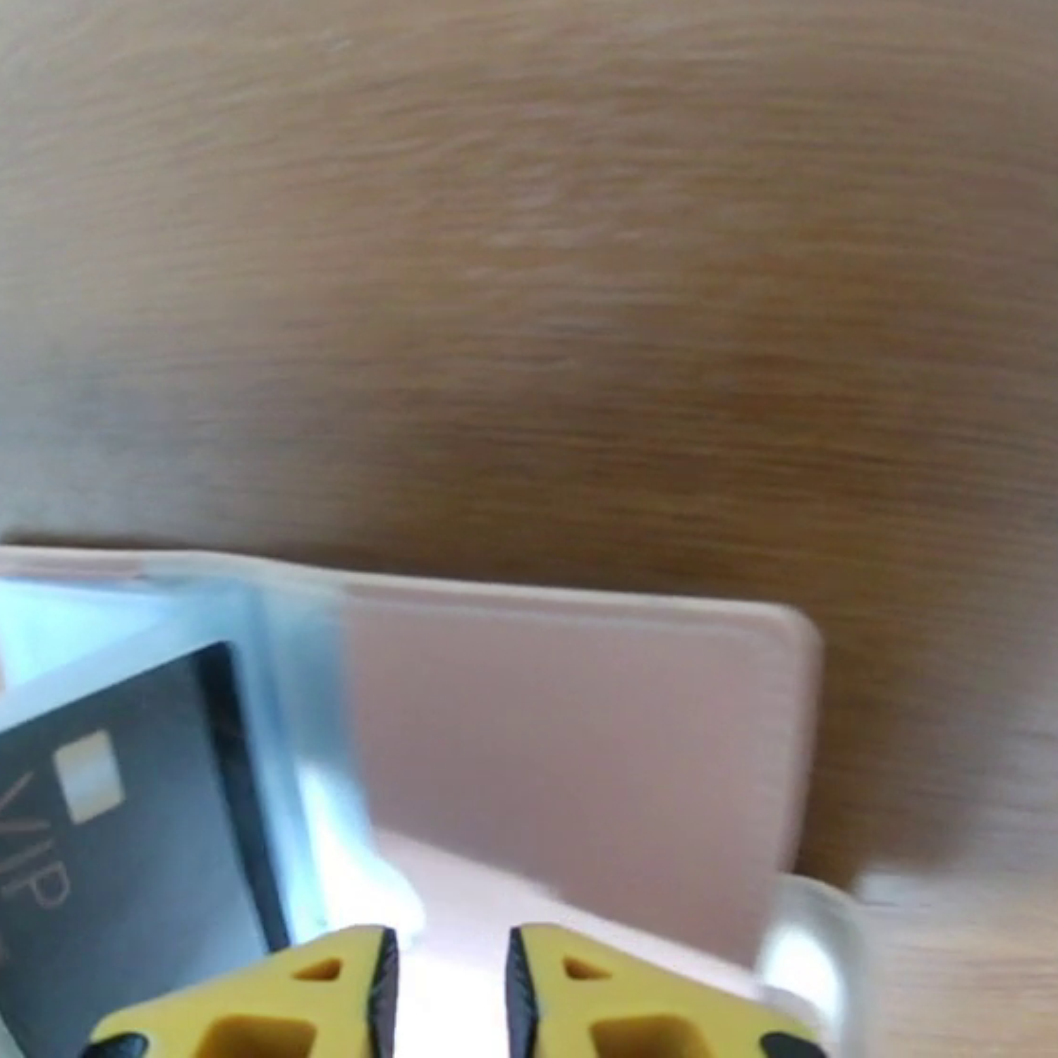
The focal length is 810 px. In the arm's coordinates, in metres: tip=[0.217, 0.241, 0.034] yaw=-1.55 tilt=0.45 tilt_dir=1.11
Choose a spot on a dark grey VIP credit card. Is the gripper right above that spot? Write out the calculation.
Dark grey VIP credit card: pixel (93, 835)
Where the gripper would land: (544, 850)
Offset right in the picture ≈ -0.051 m
Offset up in the picture ≈ 0.008 m
Picture right, in the arm's axes = (cos(yaw), sin(yaw)) = (cos(-1.55), sin(-1.55)) = (0.021, -1.000)
Picture up, in the arm's axes = (-sin(yaw), cos(yaw)) = (1.000, 0.021)
Move = offset right · picture right + offset up · picture up = -0.051 · (0.021, -1.000) + 0.008 · (1.000, 0.021) = (0.007, 0.051) m
Goal = tip + move = (0.217, 0.241) + (0.007, 0.051) = (0.224, 0.292) m
Length of the move = √(0.007² + 0.051²) = 0.051 m
Lined up (within 0.02 m)? 0.051 ≥ 0.02, so no
